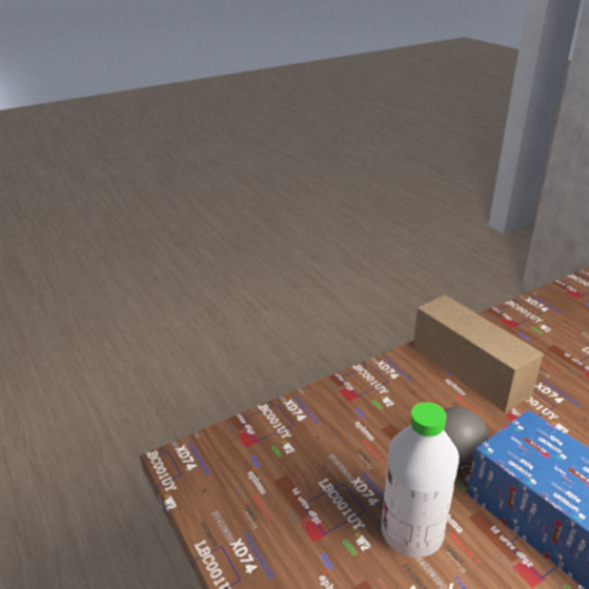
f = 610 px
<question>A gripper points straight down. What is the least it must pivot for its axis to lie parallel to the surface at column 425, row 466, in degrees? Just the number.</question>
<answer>30</answer>
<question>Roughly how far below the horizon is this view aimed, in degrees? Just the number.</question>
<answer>33</answer>
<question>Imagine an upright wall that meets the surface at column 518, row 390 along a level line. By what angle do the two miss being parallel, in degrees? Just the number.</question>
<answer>0</answer>
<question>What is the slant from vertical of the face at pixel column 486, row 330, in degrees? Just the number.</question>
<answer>90</answer>
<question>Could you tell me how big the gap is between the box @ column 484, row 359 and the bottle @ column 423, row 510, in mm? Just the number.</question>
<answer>189</answer>
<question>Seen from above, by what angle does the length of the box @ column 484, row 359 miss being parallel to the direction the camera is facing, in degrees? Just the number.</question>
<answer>34</answer>
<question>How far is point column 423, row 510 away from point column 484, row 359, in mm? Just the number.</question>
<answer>265</answer>
